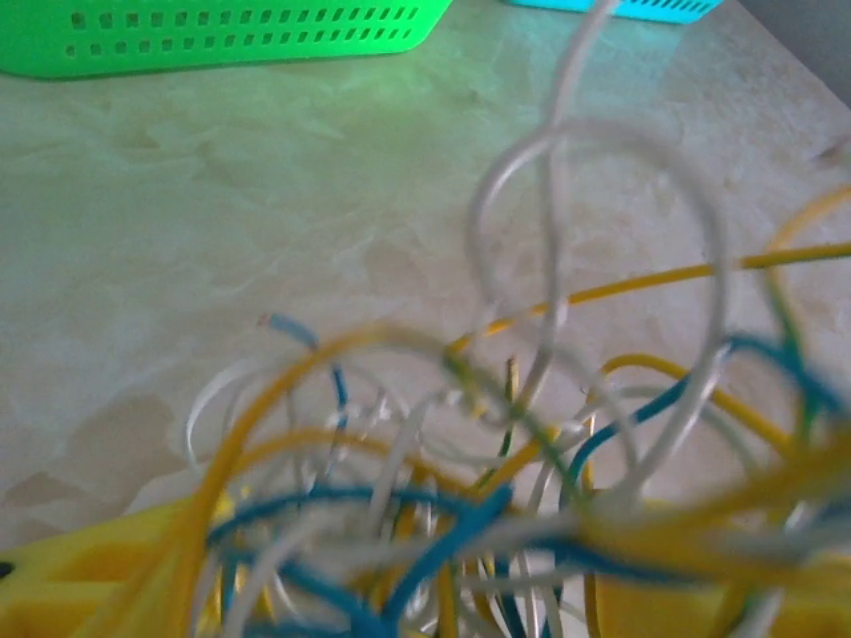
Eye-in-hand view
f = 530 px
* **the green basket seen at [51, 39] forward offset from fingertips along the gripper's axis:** 11 centimetres
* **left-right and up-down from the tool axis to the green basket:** Left: 11 centimetres, then up: 8 centimetres
